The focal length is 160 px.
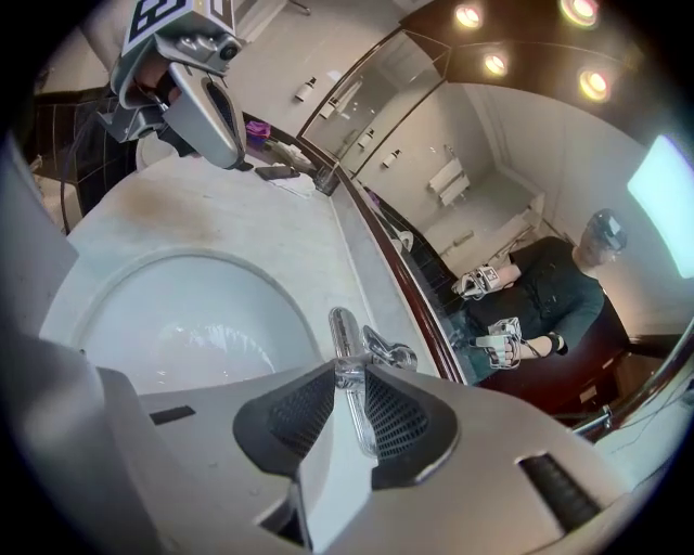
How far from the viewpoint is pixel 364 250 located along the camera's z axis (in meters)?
0.453

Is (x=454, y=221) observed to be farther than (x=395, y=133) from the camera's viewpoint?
Yes

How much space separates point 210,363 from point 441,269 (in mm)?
1871

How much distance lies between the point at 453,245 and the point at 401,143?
3.618 ft

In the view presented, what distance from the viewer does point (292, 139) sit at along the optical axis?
2.738ft

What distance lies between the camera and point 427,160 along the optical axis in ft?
3.696

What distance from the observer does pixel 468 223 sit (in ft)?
4.657

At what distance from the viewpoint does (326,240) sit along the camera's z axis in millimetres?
474

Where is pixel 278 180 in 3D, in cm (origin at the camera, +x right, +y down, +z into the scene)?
(-24.5, -34.9, 49.2)

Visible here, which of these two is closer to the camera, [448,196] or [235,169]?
[235,169]

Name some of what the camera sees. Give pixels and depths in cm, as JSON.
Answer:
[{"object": "faucet", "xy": [346, 331], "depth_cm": 29.9}]

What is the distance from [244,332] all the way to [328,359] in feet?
0.438

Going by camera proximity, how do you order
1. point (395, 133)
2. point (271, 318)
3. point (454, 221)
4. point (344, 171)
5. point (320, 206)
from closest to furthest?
point (271, 318)
point (320, 206)
point (344, 171)
point (395, 133)
point (454, 221)

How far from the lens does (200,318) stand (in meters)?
0.178

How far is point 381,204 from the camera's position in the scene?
1.412 metres

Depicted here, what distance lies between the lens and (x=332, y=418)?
0.610ft

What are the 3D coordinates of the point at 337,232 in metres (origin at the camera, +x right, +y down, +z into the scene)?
(-0.037, -0.167, 0.552)

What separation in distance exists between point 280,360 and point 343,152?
139.0 cm
